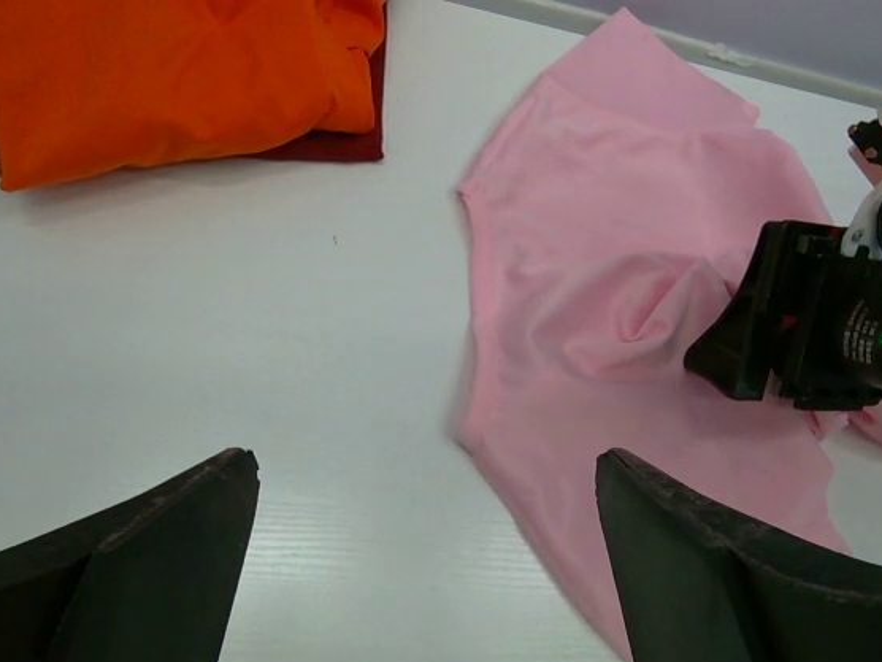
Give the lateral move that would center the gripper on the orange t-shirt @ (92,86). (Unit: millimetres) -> From here, 194 millimetres to the left.
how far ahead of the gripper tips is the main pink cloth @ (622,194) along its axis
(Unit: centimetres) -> About 32.7 centimetres, forward only.
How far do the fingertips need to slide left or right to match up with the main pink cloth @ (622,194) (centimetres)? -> It comes to 13.6 centimetres to the right.
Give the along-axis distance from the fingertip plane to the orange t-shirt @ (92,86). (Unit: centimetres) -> 26.8 centimetres along the approach axis.
